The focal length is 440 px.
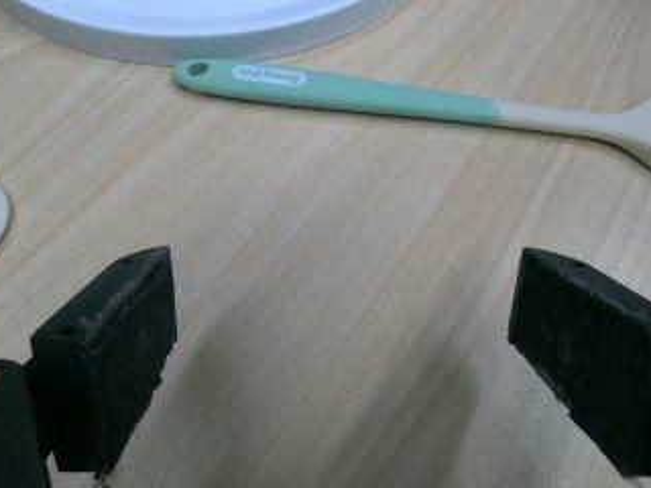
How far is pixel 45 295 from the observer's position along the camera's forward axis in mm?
115

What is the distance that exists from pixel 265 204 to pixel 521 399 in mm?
86

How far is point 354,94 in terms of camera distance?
0.14 meters

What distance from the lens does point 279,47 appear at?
0.16m

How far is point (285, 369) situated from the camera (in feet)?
0.36

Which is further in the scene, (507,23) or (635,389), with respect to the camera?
(507,23)

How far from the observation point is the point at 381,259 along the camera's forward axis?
0.13m

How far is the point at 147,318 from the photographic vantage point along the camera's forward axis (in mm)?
77

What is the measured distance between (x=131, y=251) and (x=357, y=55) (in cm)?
10.5

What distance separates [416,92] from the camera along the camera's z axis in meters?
0.15

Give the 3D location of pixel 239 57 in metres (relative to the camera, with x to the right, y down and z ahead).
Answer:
(-0.031, -0.066, 0.155)

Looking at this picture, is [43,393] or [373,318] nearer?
[43,393]

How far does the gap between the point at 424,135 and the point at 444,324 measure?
0.210 ft

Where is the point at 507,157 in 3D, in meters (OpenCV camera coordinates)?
(0.059, -0.028, 0.145)

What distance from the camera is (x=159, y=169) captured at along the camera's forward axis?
0.443 ft

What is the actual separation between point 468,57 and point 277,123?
0.252ft

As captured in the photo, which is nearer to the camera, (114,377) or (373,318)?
(114,377)
